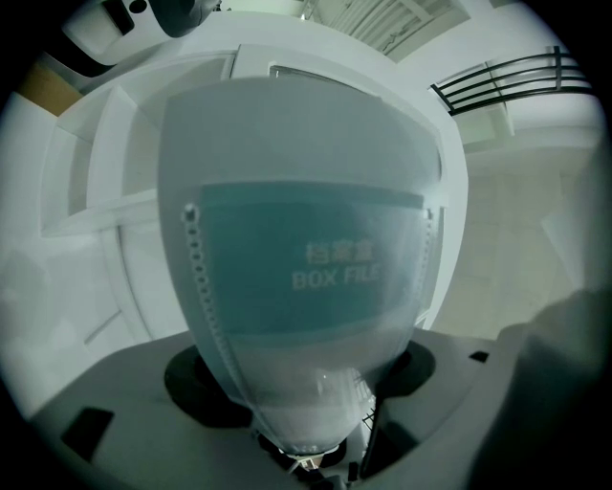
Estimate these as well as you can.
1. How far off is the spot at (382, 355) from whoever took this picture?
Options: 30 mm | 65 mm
65 mm
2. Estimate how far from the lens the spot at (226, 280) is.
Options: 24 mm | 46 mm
46 mm
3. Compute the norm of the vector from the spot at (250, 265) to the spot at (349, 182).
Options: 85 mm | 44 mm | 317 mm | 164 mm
44 mm
